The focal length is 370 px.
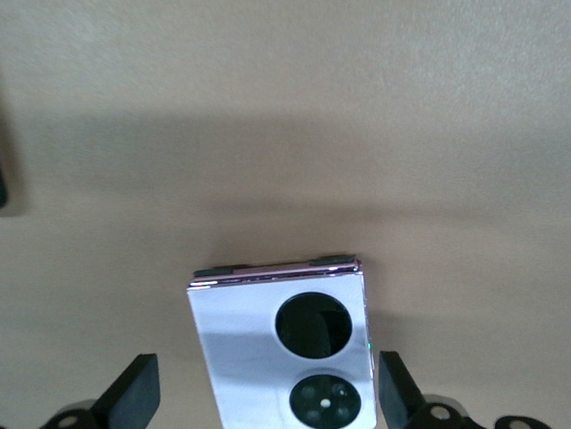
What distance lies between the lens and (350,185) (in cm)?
15.1

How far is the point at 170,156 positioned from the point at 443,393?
0.553ft

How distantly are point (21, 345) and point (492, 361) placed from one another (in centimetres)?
23.6

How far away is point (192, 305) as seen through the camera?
161mm

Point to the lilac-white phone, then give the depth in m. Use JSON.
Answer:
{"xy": [261, 349], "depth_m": 0.163}

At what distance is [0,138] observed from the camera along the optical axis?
16.1cm

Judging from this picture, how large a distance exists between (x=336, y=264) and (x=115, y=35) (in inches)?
4.90

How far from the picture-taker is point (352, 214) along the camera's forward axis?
0.507 feet

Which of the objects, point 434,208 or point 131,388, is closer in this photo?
point 131,388

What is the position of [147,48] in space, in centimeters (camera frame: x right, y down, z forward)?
(-5.3, -6.3, 14.3)

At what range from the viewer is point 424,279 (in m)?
0.16

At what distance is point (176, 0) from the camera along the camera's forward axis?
13.7 centimetres

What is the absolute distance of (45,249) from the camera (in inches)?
6.92

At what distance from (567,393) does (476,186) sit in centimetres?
11.4

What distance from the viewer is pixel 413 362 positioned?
0.570ft

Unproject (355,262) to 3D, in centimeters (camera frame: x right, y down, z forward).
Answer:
(2.9, 2.0, 15.5)

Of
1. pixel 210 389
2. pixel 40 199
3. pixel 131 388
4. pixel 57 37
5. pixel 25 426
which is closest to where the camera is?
pixel 131 388

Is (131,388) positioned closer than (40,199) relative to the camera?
Yes
